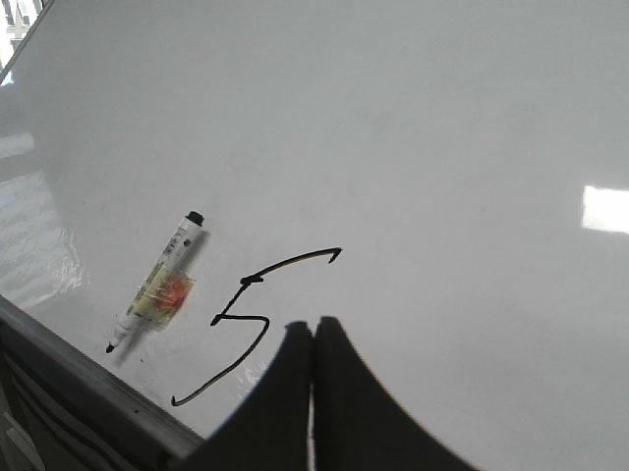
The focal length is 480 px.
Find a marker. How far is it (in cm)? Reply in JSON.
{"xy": [189, 230], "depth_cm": 39.4}
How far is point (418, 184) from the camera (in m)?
0.325
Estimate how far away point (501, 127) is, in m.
0.310
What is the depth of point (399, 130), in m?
0.351
